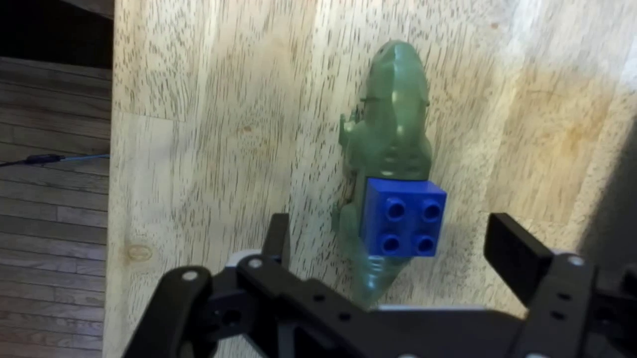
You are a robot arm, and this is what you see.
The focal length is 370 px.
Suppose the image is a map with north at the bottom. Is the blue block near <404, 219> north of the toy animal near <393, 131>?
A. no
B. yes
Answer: B
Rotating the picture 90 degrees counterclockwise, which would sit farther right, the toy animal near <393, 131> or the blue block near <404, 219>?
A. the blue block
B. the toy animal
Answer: A
